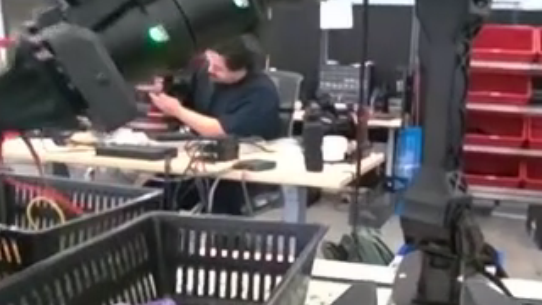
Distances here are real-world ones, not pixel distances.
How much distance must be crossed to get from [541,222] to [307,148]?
243.1 centimetres

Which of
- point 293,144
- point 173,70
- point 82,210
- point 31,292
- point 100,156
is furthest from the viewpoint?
point 293,144

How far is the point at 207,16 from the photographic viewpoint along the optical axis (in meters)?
0.381

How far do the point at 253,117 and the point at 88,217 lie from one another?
2.406 m

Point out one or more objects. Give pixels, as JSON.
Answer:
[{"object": "black basket", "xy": [148, 304]}]

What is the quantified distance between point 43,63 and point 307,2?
0.186m

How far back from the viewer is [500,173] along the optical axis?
4.226 m

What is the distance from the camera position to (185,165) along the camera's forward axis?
2114mm

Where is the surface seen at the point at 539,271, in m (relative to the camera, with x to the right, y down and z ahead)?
(1.590, 0.699, 2.988)

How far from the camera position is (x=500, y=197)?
4.197 m

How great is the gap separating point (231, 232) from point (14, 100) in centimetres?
14.7

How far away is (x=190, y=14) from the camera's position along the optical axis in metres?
0.378

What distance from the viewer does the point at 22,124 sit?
1.190ft

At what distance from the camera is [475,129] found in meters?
4.334

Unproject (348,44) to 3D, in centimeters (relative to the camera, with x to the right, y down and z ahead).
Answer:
(69.7, -93.9, 491.6)

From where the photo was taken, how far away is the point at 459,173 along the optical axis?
2.077 feet

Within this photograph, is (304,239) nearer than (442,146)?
Yes

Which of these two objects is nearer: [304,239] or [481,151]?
[304,239]
